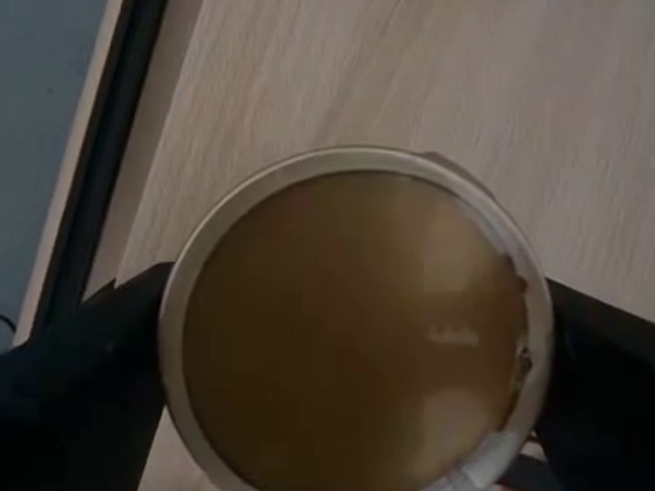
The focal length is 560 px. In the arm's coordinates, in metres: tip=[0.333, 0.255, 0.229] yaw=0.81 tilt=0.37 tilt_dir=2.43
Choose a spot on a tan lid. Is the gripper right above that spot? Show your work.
Tan lid: at (347, 316)
Spot straight below the gripper: (341, 291)
Error right in the image ~ -0.001 m
Error up in the image ~ 0.000 m
Image right, in the arm's axes = (cos(yaw), sin(yaw)) = (cos(0.81), sin(0.81)) = (0.689, 0.724)
Image up, in the arm's axes = (-sin(yaw), cos(yaw)) = (-0.724, 0.689)
Move = error right * image right + error up * image up = -0.001 * (0.689, 0.724) + 0.000 * (-0.724, 0.689) = (-0.001, -0.001) m
Target = tip + move = (0.333, 0.255) + (-0.001, -0.001) = (0.332, 0.254) m
Distance to move = sqrt((-0.001)**2 + (-0.001)**2) = 0.001 m
Lined up (within 0.02 m)? 0.001 < 0.02, so yes
